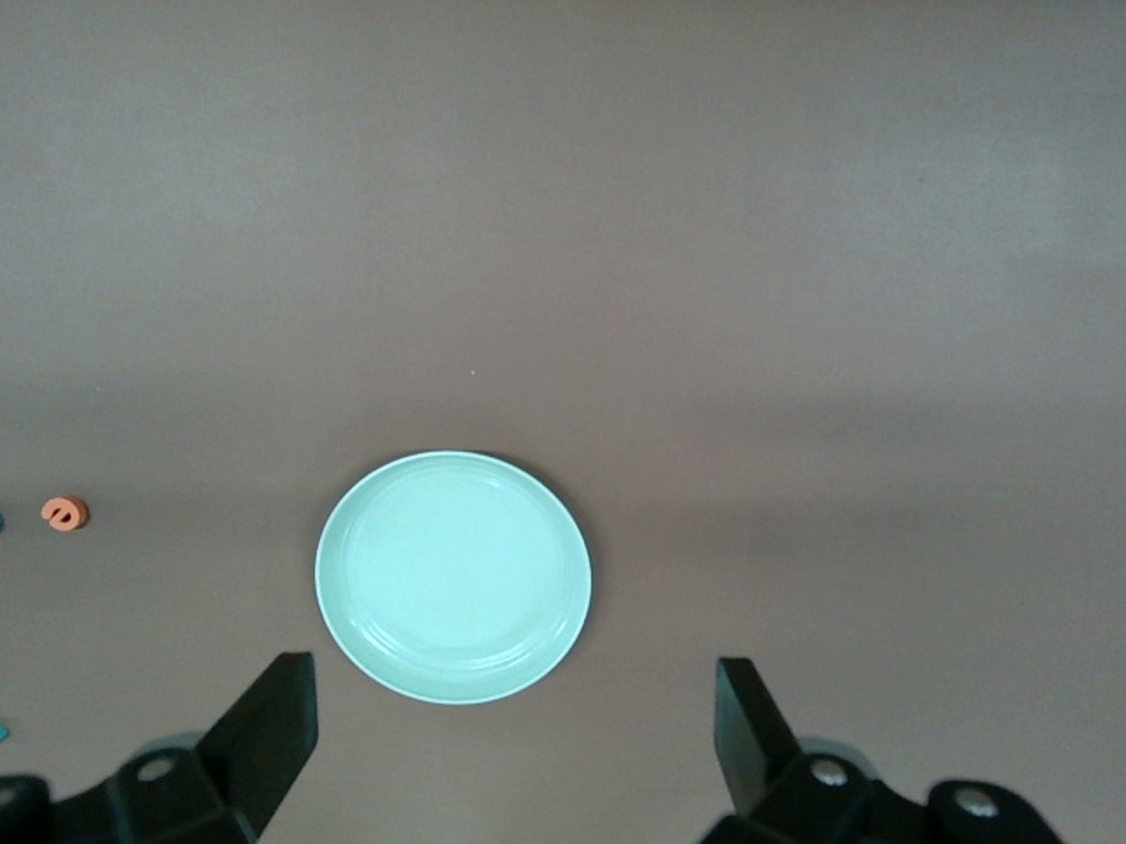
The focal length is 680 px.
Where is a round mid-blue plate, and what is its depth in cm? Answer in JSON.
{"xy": [451, 558], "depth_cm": 50.6}
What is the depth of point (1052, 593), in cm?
51.8
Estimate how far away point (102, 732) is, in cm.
54.3
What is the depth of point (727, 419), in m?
0.487
